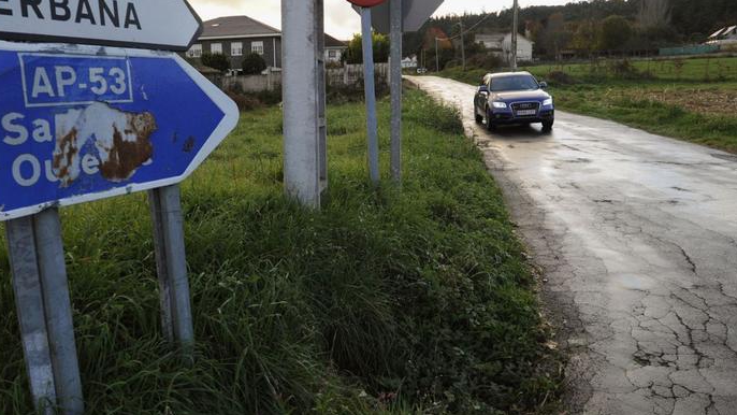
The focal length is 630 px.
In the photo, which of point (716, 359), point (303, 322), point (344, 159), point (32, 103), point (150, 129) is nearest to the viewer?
point (32, 103)

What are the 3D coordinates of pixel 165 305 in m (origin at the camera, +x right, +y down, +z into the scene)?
(-0.88, 0.43, 2.72)

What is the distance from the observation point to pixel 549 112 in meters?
17.8

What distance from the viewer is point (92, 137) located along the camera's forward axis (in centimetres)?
226

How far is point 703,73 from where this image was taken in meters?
44.6

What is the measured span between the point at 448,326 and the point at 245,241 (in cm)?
154

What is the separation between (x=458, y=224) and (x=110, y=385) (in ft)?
15.7

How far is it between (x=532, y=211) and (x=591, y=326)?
12.4 ft

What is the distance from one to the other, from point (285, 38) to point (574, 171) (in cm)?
773

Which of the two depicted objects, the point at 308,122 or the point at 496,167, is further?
the point at 496,167

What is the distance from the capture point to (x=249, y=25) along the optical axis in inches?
2378

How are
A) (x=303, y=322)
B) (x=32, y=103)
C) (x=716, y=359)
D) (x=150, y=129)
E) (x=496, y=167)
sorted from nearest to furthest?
(x=32, y=103), (x=150, y=129), (x=303, y=322), (x=716, y=359), (x=496, y=167)

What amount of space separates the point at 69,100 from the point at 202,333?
1.24m

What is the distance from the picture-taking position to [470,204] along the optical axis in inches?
297

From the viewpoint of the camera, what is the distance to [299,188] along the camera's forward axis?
15.9 ft

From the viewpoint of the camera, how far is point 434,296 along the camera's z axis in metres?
4.51

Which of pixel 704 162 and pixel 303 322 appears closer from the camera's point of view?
pixel 303 322

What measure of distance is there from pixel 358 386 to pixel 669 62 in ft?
187

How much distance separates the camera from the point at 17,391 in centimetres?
221

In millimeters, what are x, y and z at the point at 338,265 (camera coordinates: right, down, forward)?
(-192, 373, 4084)

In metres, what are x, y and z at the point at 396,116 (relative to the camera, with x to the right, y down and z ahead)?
(0.33, -1.05, 7.34)

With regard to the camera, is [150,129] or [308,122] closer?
[150,129]

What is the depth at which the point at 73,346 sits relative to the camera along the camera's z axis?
2248 millimetres
